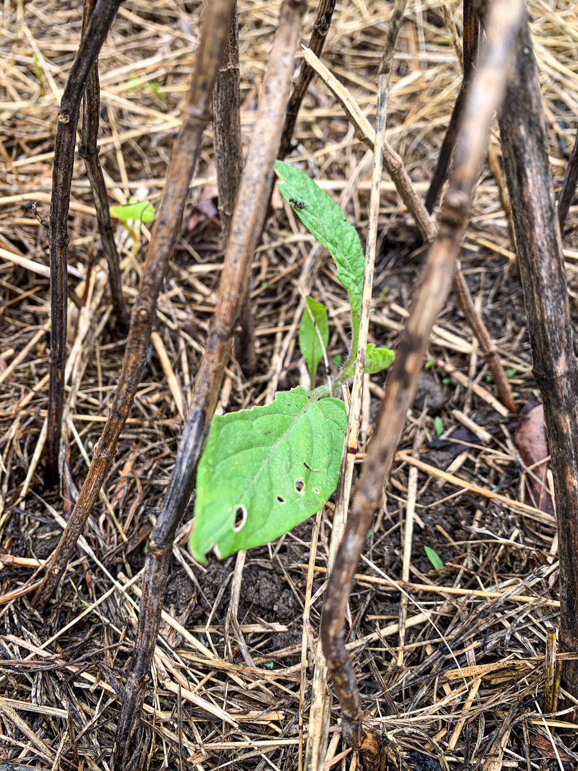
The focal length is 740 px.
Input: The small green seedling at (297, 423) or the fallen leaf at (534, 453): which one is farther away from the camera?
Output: The fallen leaf.
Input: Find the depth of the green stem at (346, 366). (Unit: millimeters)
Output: About 351 mm.
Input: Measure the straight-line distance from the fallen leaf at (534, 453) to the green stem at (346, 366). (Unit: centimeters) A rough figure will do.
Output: About 11 cm.
